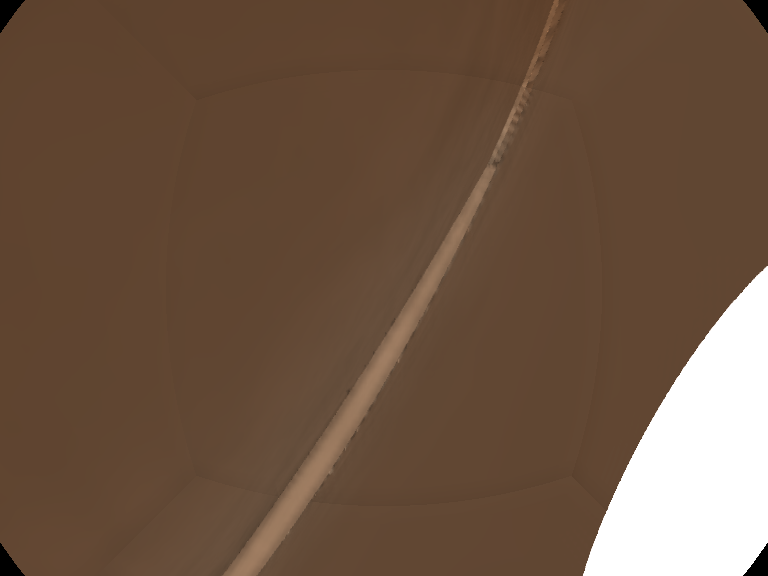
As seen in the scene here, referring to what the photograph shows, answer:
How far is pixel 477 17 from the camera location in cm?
23.8

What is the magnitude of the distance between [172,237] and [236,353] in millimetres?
121

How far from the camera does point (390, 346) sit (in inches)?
56.76

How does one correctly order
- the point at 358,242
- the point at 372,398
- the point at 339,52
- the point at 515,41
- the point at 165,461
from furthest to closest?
the point at 372,398 → the point at 515,41 → the point at 358,242 → the point at 165,461 → the point at 339,52

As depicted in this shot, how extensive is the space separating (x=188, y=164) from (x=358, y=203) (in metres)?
0.193

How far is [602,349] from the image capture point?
0.060 ft

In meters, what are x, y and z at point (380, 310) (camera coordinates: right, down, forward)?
(-0.010, 0.065, 0.796)

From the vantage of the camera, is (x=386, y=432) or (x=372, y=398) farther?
(x=372, y=398)

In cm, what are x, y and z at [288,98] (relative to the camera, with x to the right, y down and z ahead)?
(-4.8, -9.5, 11.1)

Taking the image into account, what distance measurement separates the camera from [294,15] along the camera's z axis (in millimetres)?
76

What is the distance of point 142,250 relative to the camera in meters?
0.081

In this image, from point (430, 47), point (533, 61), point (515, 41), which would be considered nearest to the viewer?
point (430, 47)

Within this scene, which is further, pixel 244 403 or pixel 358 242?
pixel 358 242

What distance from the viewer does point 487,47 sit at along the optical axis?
0.359 metres

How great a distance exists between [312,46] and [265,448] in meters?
0.508

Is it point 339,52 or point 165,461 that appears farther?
point 165,461

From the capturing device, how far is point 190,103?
0.068 metres

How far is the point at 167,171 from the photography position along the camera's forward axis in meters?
0.076

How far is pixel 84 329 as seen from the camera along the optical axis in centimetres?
6.2

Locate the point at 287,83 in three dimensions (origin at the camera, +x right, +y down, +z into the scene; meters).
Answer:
(-0.047, -0.099, 0.103)

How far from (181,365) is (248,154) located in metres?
0.126

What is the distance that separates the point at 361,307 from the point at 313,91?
43.5 cm

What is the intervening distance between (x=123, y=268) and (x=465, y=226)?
2.313m
